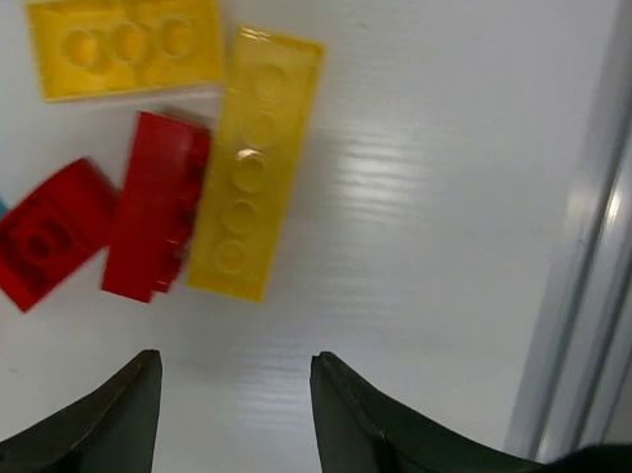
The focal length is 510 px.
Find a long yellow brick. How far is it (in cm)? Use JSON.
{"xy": [254, 160], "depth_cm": 18.3}
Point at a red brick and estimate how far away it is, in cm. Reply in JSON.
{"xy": [155, 205], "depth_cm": 17.2}
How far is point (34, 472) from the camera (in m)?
0.065
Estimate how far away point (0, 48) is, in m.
0.187
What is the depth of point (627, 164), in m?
0.189
